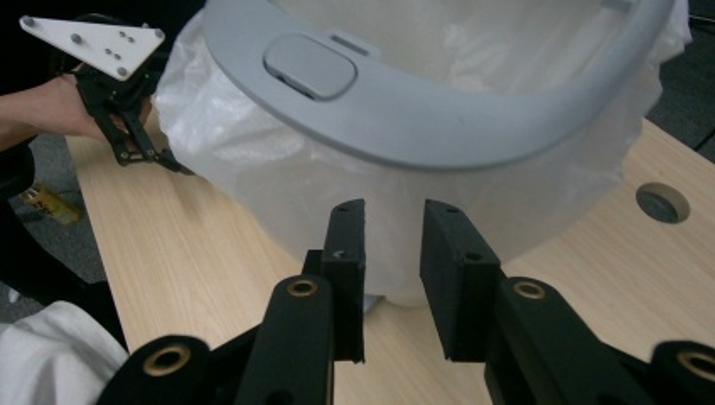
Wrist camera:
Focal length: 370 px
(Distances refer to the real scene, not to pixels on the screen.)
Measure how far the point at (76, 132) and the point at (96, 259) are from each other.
roughly 90.8 cm
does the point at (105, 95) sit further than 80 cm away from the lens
No
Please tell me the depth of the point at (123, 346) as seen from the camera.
The point at (123, 346) sits about 41.7 cm away.
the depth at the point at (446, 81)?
Estimated at 26.5 cm.
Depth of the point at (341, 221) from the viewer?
It's roughly 9.0 cm from the lens.
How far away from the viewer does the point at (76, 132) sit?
Its depth is about 35.6 cm.
